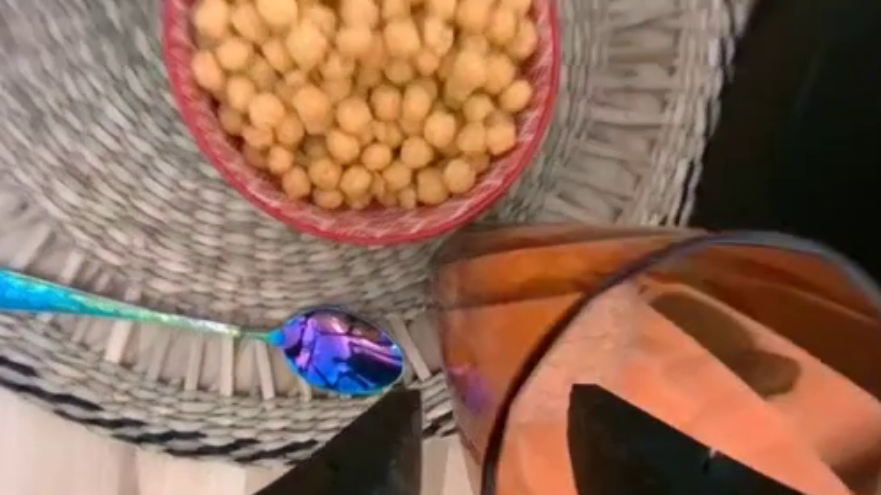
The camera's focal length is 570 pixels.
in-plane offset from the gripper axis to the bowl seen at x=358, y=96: 1.6 inches left / 2.1 inches up.
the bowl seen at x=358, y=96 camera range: 7.3 inches.
